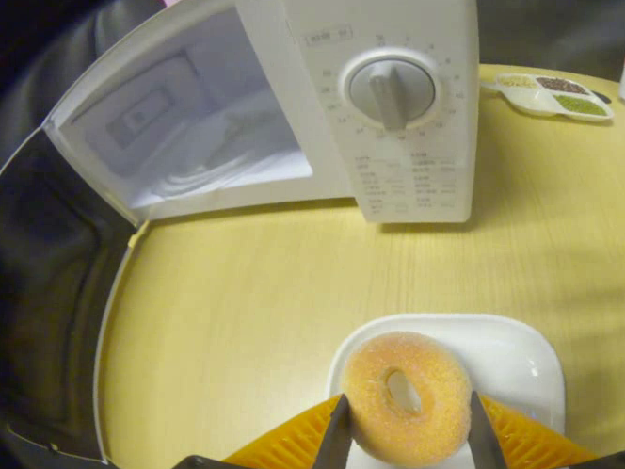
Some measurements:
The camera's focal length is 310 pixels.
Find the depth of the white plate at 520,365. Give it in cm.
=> 12.7 centimeters, roughly.
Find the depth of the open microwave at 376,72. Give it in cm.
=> 11.9 centimeters, roughly.
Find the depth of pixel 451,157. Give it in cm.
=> 15.7 centimeters, roughly.
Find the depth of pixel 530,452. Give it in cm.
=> 5.5 centimeters, roughly.
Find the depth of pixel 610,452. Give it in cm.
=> 6.0 centimeters, roughly.
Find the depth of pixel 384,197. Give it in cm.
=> 20.6 centimeters, roughly.
